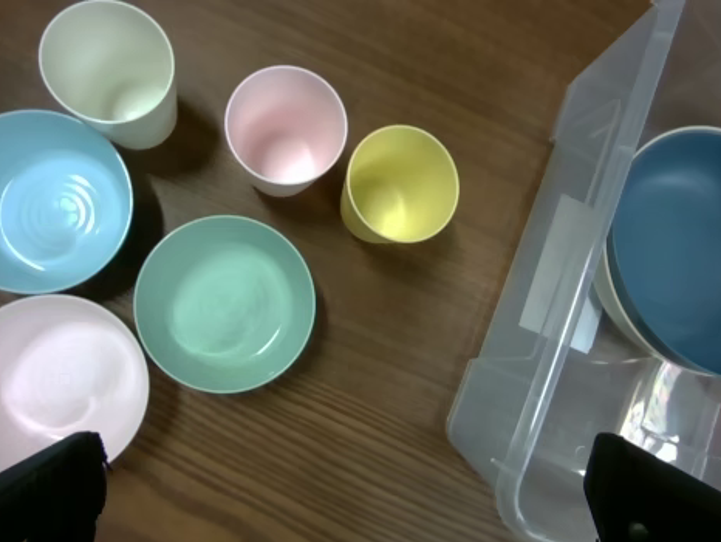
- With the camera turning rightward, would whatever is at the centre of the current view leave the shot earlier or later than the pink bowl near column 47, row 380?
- Later
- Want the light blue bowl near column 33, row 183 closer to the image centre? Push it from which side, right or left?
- Left
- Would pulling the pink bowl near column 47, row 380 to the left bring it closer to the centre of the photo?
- No
